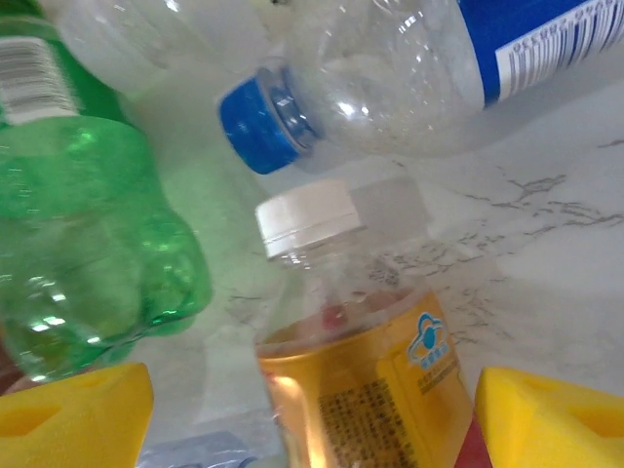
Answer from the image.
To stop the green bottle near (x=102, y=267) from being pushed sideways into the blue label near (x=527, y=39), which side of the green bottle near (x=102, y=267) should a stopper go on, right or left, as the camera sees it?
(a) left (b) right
b
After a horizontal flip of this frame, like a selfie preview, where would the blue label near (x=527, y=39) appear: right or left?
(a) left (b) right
a
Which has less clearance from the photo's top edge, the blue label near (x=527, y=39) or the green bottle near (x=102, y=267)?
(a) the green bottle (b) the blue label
b
